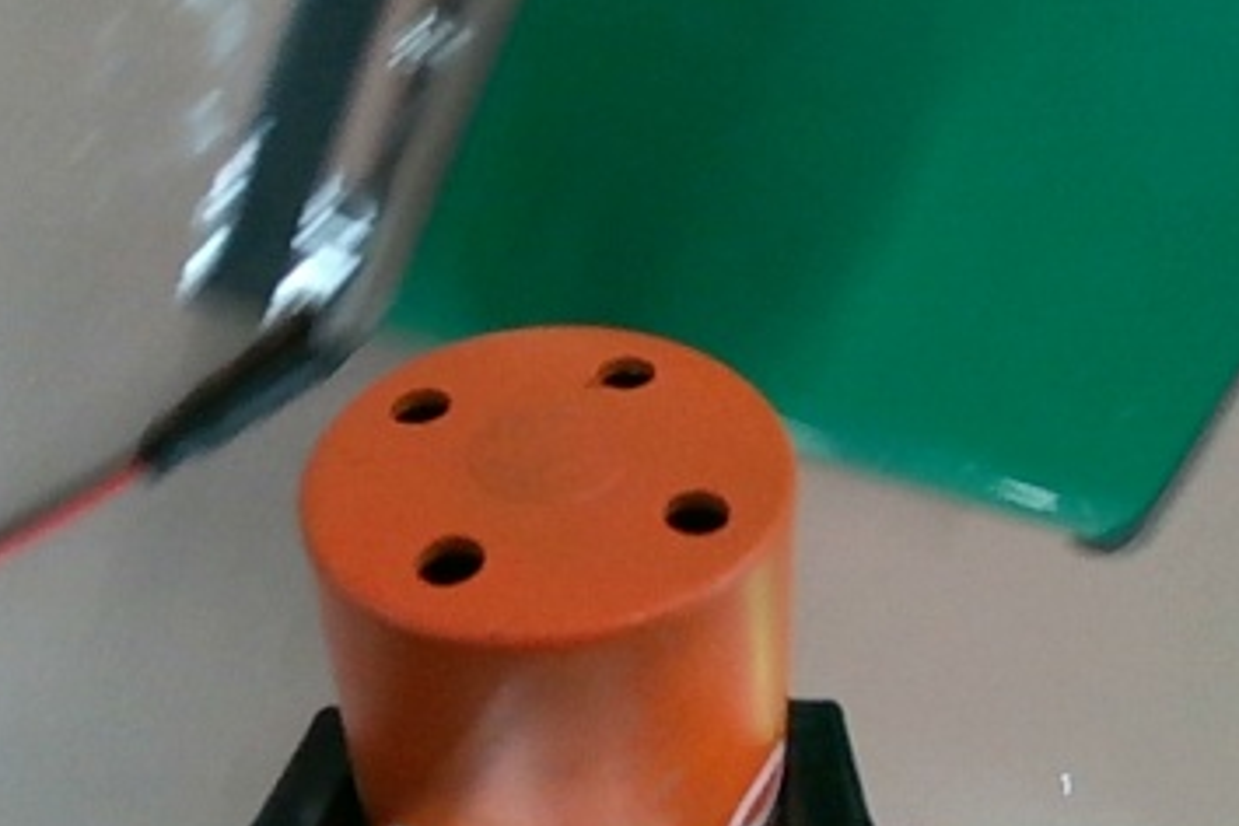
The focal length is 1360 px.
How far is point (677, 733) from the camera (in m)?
0.113
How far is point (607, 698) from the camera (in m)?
0.108
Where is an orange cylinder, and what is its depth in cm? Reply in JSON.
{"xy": [551, 512], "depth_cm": 11.6}
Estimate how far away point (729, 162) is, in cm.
20.5
